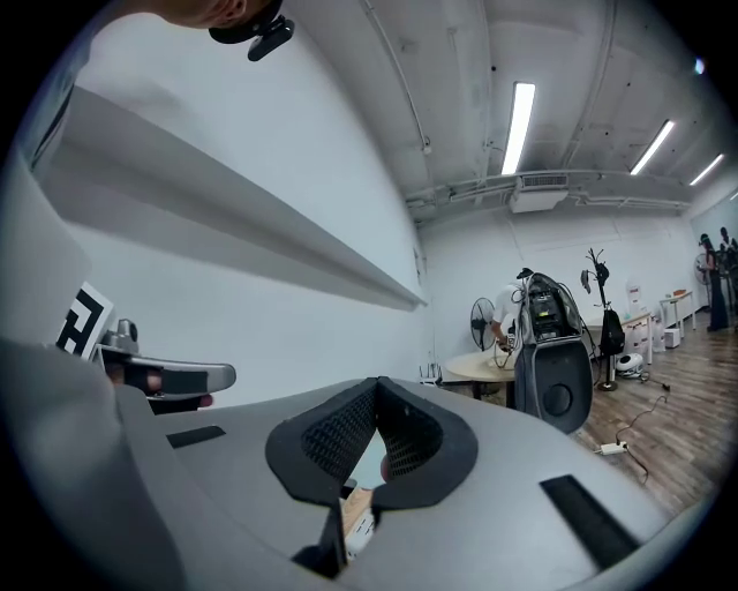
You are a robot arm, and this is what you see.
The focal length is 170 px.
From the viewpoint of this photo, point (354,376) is 84.8 centimeters away.
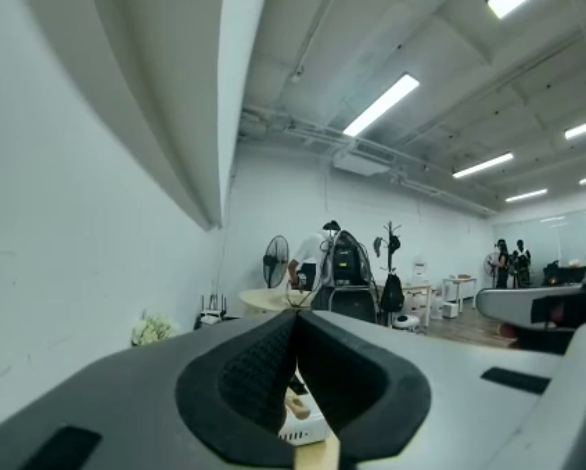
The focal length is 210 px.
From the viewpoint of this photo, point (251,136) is 325.9 centimeters away.
